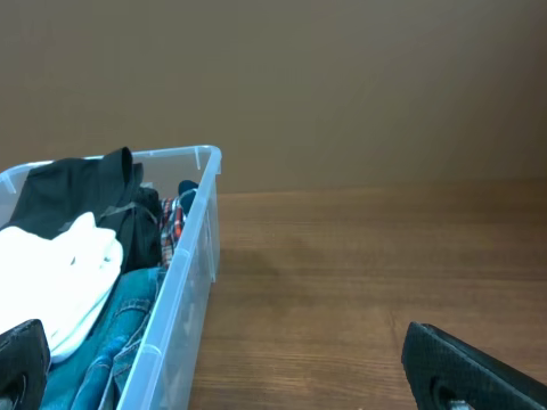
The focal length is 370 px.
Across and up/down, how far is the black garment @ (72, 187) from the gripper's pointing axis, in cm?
18.6 centimetres to the left, 8.5 centimetres down.

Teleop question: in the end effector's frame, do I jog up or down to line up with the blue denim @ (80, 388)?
Down.

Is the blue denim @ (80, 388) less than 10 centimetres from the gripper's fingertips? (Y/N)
N.

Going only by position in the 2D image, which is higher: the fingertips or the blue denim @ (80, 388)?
The fingertips.

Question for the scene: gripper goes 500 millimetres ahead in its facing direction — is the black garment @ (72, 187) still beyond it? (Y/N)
N.

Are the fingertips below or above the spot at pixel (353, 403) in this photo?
Above.

